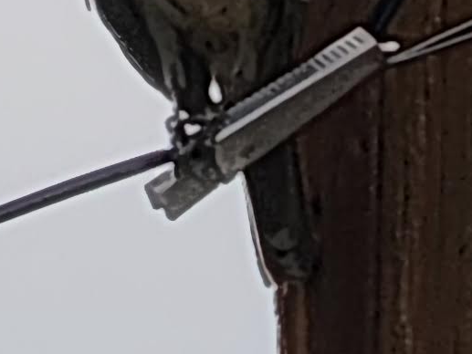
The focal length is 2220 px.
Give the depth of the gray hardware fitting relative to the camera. approx. 914mm
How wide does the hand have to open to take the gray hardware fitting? approx. 23mm
